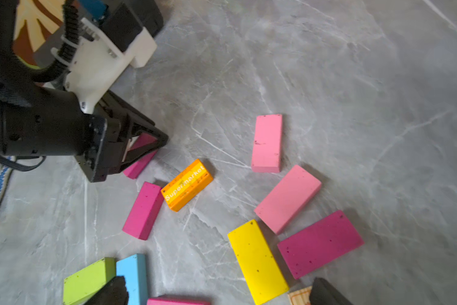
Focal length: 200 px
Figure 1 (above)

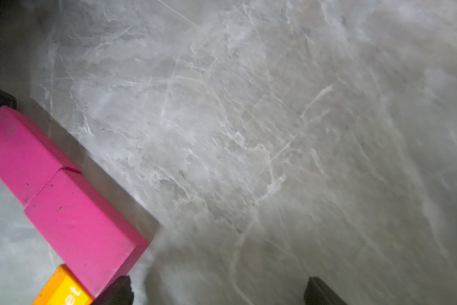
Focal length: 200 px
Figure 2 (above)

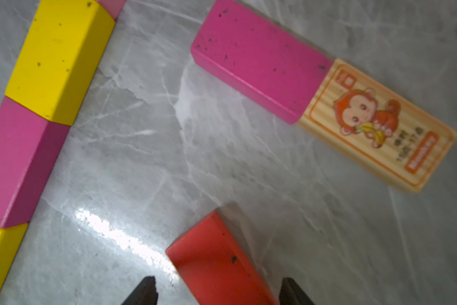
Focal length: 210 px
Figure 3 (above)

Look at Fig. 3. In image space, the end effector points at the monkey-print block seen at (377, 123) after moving up.
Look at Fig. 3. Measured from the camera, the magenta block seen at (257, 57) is 9.4 cm away.
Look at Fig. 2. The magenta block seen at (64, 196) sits 9.1 cm from the gripper's fingertips.
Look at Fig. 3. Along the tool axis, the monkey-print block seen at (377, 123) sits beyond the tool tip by 2.7 cm.
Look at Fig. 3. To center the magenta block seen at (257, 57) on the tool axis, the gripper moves 1.7 cm to the right and 9.0 cm up.
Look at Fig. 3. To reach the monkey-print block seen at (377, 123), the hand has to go right.
